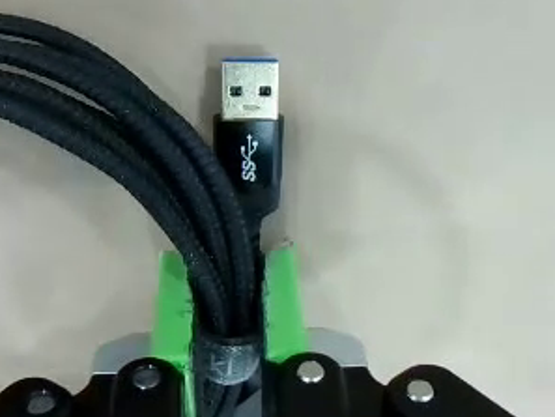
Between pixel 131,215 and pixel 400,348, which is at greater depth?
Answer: Pixel 400,348
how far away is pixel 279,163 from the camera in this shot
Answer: About 145 mm
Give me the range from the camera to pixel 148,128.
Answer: About 126 mm
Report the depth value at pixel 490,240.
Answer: About 167 mm
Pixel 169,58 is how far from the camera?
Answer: About 140 mm
